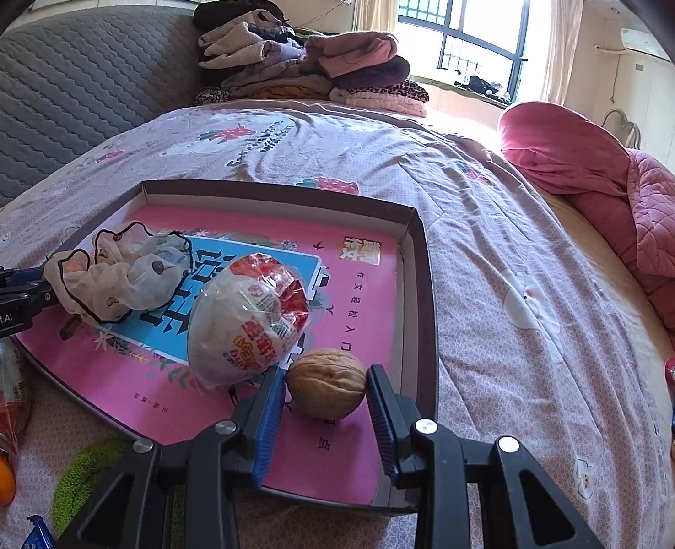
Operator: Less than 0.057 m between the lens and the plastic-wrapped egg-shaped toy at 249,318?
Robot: no
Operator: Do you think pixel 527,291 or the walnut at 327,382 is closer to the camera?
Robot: the walnut at 327,382
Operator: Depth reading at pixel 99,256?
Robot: approximately 0.132 m
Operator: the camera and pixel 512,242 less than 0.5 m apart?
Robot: yes
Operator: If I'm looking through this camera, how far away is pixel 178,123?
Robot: approximately 0.547 m
